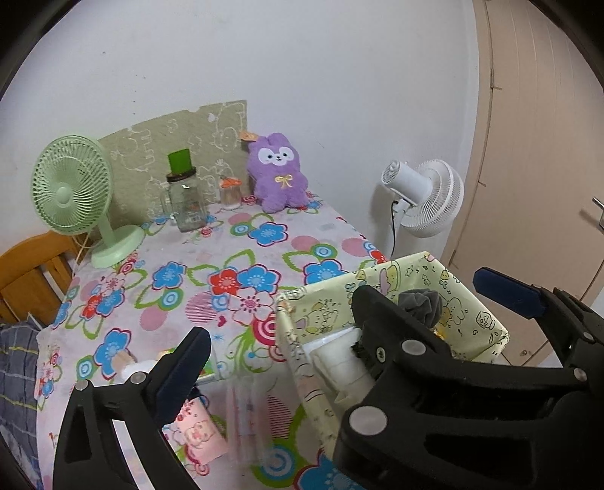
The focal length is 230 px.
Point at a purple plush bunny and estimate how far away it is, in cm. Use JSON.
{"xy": [278, 173], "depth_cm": 52.7}
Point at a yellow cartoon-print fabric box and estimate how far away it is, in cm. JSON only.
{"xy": [325, 305], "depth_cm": 23.6}
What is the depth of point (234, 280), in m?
0.37
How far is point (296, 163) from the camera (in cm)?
55.4
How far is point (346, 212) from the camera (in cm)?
84.2
